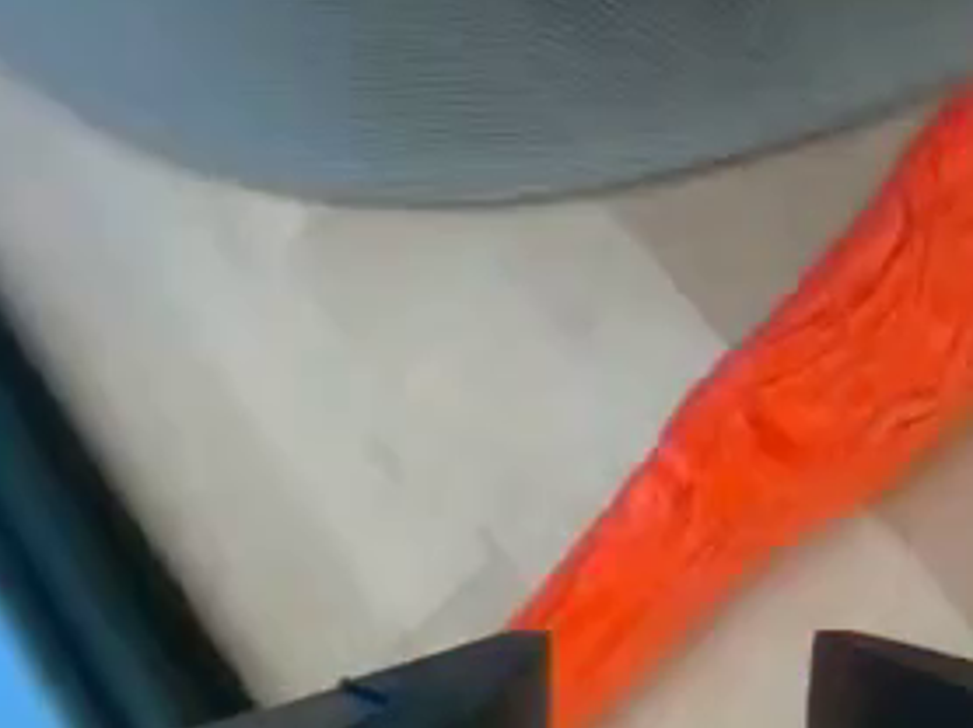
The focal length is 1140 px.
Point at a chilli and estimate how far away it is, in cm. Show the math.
Location: (859, 404)
Endpoints: (740, 349), (895, 485)
Size in pixels = sqrt((895 - 740)**2 + (485 - 349)**2) = 206 px
Actual size ~ 2.8 cm
Distance = focal length * actual size / size in pixels = 1140 * 2.8 / 206 = 15.5 cm
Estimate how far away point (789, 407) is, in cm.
14.9
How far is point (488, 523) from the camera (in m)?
0.185
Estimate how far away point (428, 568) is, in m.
0.190
